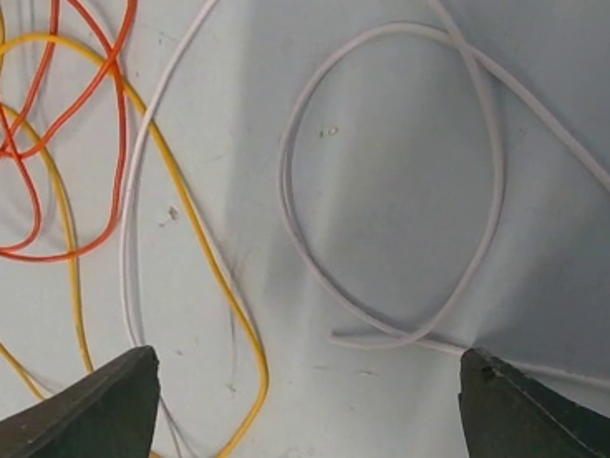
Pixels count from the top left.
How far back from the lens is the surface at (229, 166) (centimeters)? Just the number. 17.4
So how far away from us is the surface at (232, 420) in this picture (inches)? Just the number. 7.8
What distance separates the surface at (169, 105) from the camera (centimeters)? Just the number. 18.1
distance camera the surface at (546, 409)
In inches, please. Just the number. 4.0
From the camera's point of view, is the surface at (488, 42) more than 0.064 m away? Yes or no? Yes.
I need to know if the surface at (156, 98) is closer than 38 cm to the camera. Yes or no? Yes.
